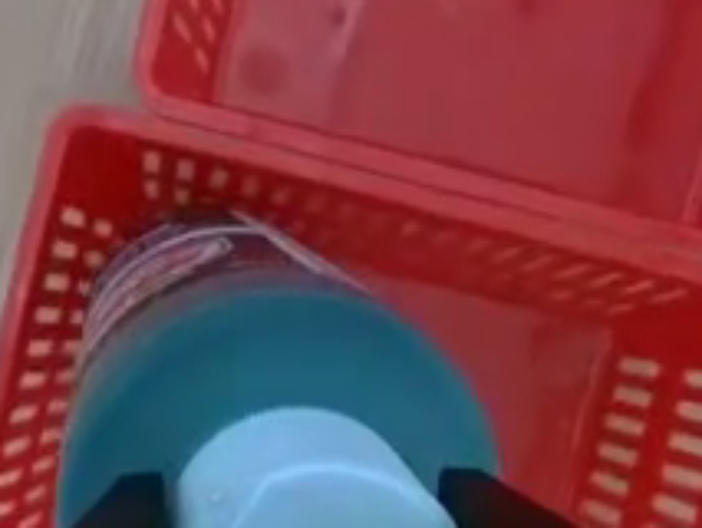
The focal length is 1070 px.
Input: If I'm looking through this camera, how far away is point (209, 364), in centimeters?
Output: I'd estimate 11.4 cm.
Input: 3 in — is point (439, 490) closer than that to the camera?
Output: No.
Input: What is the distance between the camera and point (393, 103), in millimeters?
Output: 270 mm.
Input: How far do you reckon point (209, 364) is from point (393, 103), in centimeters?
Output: 16.6 cm or so.
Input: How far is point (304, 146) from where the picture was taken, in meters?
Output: The depth is 0.217 m.
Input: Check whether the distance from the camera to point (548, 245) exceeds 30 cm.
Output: No.
